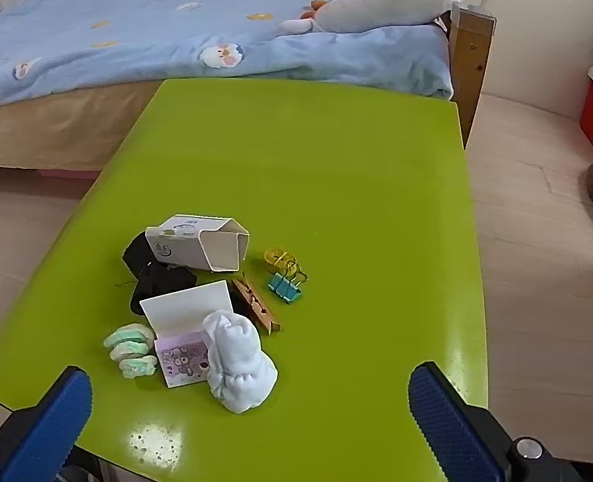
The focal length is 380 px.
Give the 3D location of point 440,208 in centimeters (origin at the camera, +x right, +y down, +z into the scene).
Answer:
(15.8, -3.6, 39.6)

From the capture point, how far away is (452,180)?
430 mm

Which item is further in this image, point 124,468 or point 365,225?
point 365,225

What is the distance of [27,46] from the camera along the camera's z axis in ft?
2.950

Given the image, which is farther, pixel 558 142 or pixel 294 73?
pixel 558 142

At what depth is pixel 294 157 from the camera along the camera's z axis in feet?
1.466

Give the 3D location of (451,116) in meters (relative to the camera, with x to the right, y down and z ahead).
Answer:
(0.238, -0.189, 0.523)

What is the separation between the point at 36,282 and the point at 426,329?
1.245 ft

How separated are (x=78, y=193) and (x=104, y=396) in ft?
3.085

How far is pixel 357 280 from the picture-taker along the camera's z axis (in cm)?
33.2

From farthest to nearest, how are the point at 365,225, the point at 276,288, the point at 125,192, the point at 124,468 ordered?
the point at 125,192
the point at 365,225
the point at 276,288
the point at 124,468

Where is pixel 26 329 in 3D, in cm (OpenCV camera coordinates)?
(-25.4, 8.2, 28.7)

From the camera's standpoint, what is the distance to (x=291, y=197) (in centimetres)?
40.0

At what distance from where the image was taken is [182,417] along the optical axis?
9.71 inches

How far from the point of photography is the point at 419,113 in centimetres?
52.3

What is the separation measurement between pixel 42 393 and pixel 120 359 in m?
0.087

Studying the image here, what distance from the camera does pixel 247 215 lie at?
0.383 m

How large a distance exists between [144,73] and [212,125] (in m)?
0.265

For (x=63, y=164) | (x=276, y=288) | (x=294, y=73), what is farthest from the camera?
(x=63, y=164)

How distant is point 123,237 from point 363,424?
28.8 cm

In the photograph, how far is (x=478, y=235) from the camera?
0.878m

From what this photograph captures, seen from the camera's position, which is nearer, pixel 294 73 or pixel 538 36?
pixel 294 73

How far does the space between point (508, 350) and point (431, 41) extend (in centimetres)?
60.1
